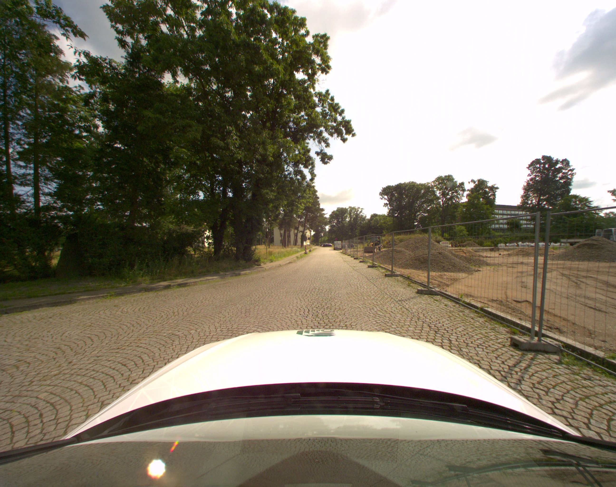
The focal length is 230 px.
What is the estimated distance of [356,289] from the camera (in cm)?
731

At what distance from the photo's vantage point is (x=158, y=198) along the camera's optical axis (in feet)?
44.5

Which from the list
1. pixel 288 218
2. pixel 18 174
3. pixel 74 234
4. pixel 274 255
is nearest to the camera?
pixel 18 174

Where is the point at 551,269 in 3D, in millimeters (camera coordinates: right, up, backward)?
(14069, -1576, -13571)

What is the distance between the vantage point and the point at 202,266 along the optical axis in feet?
46.1

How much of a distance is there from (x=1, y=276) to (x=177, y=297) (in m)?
11.2

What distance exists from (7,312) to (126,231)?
21.8ft

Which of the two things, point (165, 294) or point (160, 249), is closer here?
point (165, 294)

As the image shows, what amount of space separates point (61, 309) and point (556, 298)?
1441cm

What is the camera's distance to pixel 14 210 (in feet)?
33.8

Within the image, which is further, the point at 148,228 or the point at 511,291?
the point at 148,228

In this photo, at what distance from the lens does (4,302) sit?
270 inches

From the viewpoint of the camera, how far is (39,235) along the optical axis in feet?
35.3

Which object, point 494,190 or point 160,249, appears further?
point 494,190

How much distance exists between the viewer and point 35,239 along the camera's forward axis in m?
10.5

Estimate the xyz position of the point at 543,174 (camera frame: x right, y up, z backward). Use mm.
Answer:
(59795, 17298, -59588)

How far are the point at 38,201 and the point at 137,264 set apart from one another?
17.0ft

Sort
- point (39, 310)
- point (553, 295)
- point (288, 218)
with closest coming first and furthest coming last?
point (39, 310)
point (553, 295)
point (288, 218)

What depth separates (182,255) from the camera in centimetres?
1472

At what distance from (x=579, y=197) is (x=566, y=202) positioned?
15.0ft

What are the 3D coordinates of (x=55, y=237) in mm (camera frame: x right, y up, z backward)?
(-12871, 219, -11530)

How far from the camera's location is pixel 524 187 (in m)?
60.4

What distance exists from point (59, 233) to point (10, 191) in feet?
8.30
